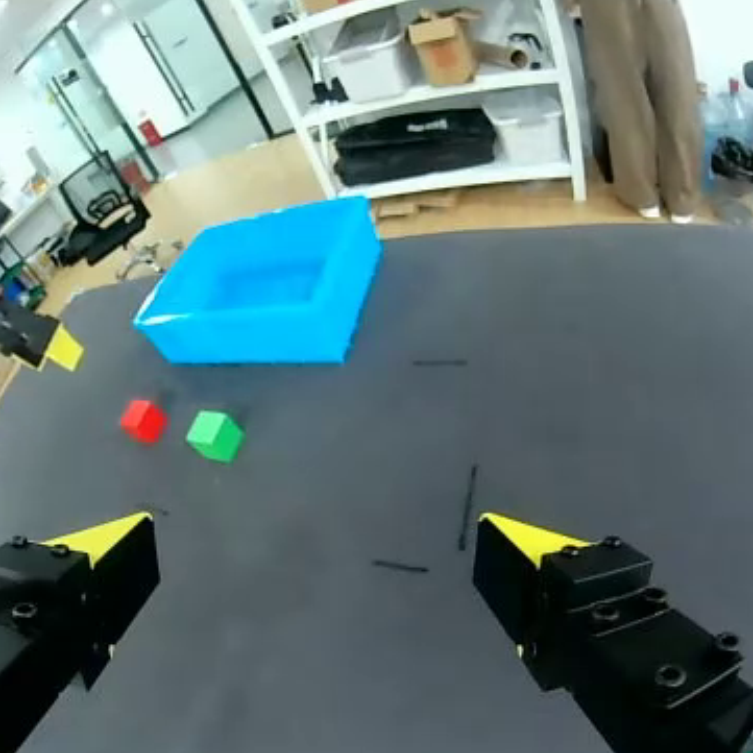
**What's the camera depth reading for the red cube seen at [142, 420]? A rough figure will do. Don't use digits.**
sixteen inches

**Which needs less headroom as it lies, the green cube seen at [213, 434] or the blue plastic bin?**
the green cube

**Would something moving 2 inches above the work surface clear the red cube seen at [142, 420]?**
yes

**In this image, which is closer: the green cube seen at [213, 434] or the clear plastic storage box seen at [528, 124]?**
the green cube

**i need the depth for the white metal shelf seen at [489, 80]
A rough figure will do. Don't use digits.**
forty-nine inches

